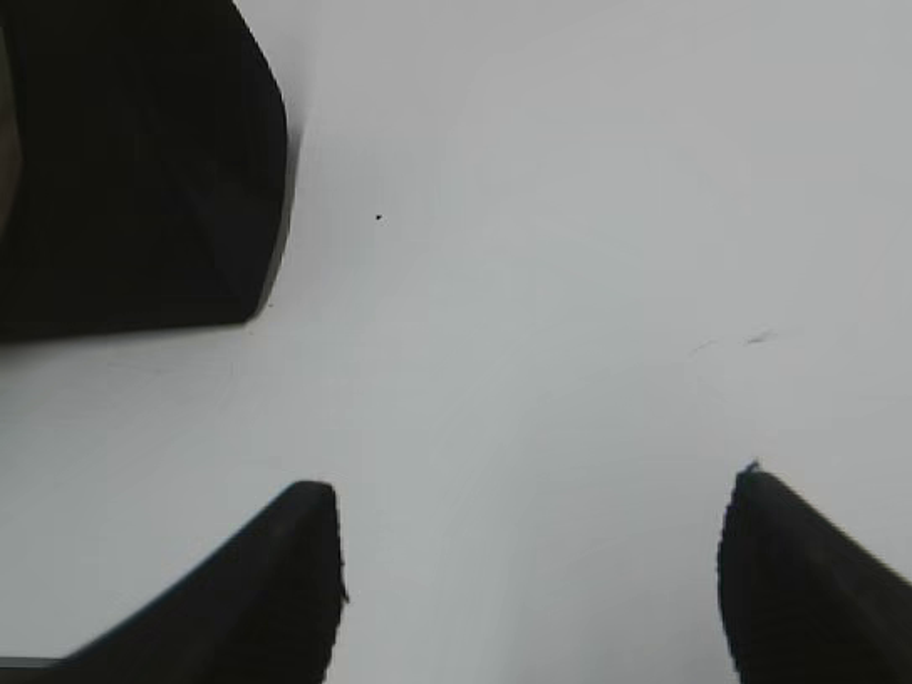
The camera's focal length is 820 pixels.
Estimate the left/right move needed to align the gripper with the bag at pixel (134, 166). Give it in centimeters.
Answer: 15.7 centimeters left
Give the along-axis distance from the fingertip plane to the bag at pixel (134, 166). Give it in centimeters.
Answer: roughly 24.7 centimeters
